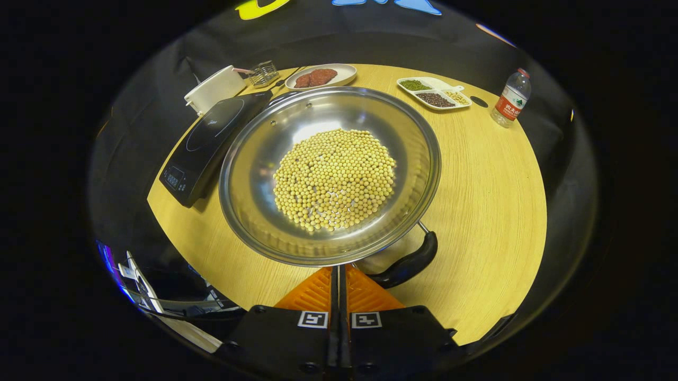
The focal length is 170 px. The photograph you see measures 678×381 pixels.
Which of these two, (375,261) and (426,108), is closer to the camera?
(375,261)

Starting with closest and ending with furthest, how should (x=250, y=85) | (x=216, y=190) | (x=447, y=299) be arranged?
(x=447, y=299) → (x=216, y=190) → (x=250, y=85)

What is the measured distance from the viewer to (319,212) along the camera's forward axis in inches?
7.92

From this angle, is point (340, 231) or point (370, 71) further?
point (370, 71)

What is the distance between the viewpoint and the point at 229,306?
1.887 feet

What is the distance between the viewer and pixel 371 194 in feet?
0.644

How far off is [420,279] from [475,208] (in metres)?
0.137

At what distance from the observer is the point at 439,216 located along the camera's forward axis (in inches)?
7.78

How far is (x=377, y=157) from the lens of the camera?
21.1 centimetres

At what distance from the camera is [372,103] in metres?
0.200

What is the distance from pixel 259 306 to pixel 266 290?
0.170 m

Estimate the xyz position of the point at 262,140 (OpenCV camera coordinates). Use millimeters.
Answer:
(-114, -91, 220)

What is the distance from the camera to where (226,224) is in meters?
0.250

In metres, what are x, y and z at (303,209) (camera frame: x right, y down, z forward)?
(-0.045, 0.021, 0.205)

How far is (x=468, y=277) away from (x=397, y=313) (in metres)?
0.177

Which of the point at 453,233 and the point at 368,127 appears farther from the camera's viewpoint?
the point at 368,127

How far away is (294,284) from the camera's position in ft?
0.633

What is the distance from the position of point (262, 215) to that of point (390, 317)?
0.179 m

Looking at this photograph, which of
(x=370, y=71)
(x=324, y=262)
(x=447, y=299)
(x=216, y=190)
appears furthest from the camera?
(x=370, y=71)

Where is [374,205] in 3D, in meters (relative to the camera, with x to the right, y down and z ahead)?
(0.039, 0.013, 0.191)

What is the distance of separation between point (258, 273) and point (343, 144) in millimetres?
250

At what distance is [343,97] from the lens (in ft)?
0.687

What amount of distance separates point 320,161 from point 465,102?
0.393 meters
